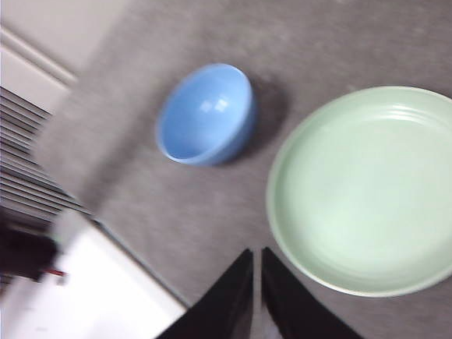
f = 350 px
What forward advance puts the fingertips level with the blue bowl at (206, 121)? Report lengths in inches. 14.3
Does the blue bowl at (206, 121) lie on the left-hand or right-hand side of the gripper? left
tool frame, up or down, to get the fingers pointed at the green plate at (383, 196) down
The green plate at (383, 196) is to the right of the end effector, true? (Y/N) Y
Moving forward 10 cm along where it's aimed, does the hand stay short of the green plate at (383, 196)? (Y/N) Y
